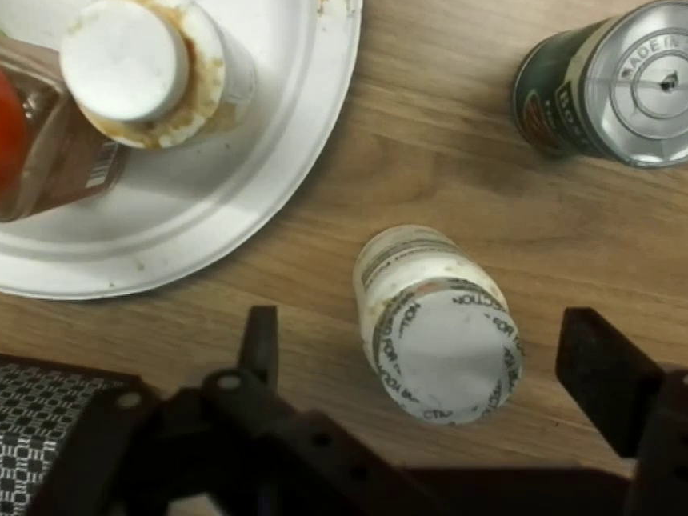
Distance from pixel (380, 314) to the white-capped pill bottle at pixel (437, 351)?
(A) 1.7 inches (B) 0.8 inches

B

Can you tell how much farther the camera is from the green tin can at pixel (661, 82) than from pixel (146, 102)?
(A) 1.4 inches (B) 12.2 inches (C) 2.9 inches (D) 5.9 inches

A

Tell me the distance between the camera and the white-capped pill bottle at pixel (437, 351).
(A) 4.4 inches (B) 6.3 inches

B

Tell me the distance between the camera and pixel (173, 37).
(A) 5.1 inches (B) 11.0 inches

A

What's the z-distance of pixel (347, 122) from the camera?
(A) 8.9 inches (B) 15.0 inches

A

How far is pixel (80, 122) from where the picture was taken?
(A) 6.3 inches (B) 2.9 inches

A

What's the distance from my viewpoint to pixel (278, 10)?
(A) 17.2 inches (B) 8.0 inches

B

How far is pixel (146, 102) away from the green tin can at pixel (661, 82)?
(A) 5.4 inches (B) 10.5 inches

A

